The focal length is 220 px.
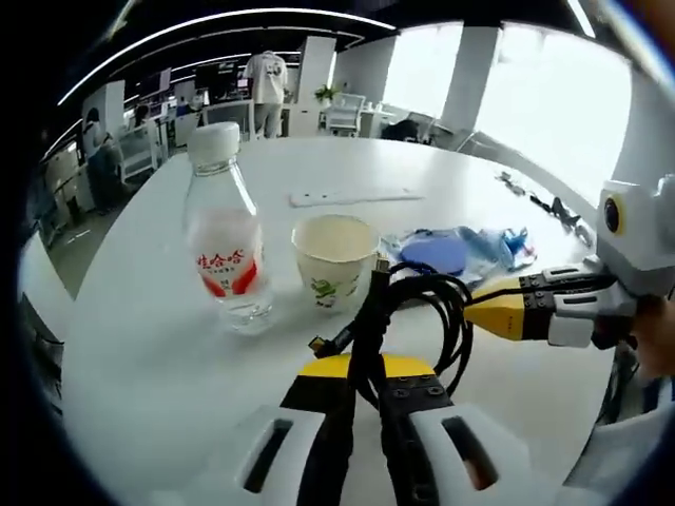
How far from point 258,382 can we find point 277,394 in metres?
0.020

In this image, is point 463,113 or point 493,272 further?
point 463,113

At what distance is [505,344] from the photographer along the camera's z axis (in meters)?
0.219

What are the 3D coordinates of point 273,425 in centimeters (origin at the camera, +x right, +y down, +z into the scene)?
(-2.7, 5.3, 5.3)

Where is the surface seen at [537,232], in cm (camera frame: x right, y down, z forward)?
(53.2, -8.2, 50.7)

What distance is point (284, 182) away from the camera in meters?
0.442

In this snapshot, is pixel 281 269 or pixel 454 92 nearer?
pixel 281 269

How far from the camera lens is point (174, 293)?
0.199 meters

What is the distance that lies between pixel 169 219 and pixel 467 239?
1.776 ft

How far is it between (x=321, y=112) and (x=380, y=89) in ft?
6.275

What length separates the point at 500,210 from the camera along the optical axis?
1.806 feet

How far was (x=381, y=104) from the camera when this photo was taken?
291.3cm

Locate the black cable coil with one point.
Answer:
(422, 311)

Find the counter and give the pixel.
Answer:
(158, 348)

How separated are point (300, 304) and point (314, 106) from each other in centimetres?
303.5

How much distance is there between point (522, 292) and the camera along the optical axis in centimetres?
12.6

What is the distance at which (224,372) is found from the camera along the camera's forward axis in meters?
0.154

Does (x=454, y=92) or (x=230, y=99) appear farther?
(x=454, y=92)

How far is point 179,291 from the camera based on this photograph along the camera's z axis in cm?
20.3
